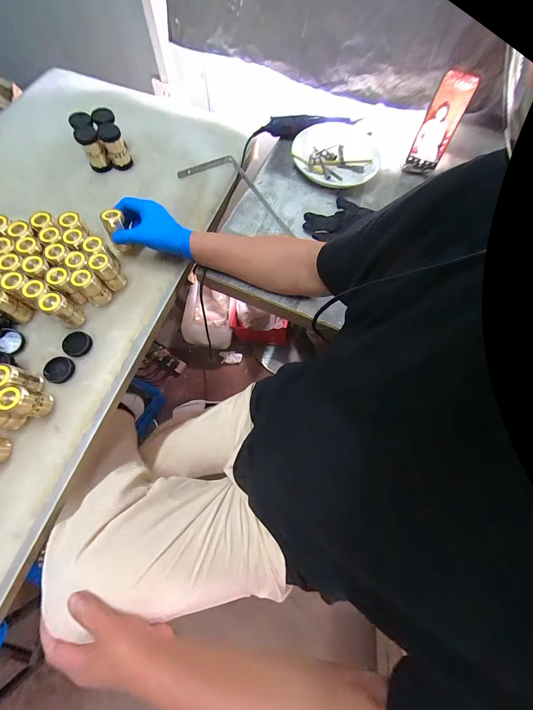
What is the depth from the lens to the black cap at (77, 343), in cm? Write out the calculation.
Edges: (61, 344), (92, 344)
Actual size across the line of sight ≈ 5.4 cm
Apparent size = 92 − 61 = 31 px
Focal length ≈ 270 px
Distance from the camera = focal length × actual size ÷ apparent size = 270 × 5.4 ÷ 31 = 47.0 cm
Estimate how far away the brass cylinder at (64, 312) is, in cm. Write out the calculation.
Edges: (40, 297), (85, 322)
Actual size across the line of sight ≈ 8.7 cm
Apparent size = √((85 − 40)² + (322 − 297)²) = 51 px
Distance from the camera = focal length × actual size ÷ apparent size = 270 × 8.7 ÷ 51 = 46.1 cm
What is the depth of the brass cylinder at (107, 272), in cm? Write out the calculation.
Edges: (92, 254), (123, 288)
Actual size across the line of sight ≈ 8.4 cm
Apparent size = √((123 − 92)² + (288 − 254)²) = 46 px
Distance from the camera = focal length × actual size ÷ apparent size = 270 × 8.4 ÷ 46 = 49.3 cm
